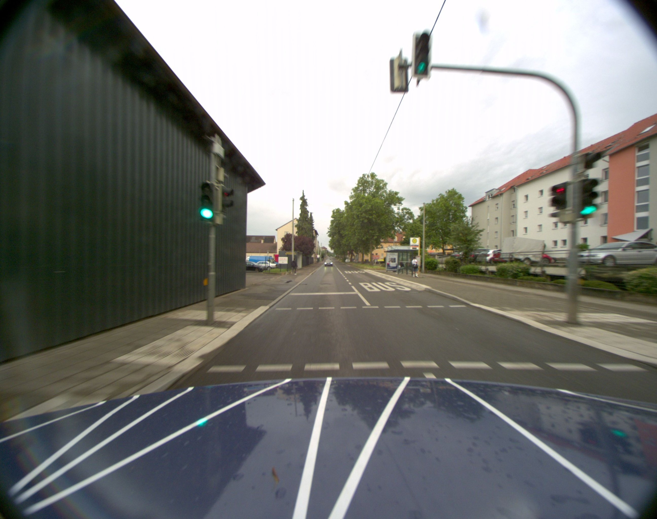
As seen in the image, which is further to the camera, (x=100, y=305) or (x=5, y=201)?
(x=100, y=305)

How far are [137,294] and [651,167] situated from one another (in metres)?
41.1

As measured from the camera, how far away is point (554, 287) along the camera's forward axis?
11801 millimetres

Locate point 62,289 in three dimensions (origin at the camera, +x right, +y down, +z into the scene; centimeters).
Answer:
(-427, 44, 369)

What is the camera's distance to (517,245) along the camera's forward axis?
1660cm

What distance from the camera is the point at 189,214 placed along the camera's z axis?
23.1 feet

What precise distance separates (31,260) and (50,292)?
543 mm

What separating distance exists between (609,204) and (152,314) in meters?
40.8

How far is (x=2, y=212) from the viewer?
302 centimetres

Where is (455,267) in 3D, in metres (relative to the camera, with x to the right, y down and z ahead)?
(12.50, 0.51, 22.89)

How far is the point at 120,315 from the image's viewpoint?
4.74 meters

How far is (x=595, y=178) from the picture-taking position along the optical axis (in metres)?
28.3

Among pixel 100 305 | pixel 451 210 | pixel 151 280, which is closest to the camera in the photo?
pixel 100 305

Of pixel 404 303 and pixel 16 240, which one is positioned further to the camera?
pixel 404 303

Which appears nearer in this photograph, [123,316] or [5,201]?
[5,201]

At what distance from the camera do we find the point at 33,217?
10.9ft

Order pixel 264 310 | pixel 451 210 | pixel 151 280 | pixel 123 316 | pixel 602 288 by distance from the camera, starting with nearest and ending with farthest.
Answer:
pixel 123 316, pixel 151 280, pixel 264 310, pixel 602 288, pixel 451 210

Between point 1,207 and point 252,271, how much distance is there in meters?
28.3

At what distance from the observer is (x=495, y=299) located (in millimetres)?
8970

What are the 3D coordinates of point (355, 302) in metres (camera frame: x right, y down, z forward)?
(0.97, 1.56, 8.80)

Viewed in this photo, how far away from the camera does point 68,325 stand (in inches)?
149

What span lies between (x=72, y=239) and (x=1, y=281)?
3.38 feet

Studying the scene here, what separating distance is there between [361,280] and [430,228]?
41483 millimetres
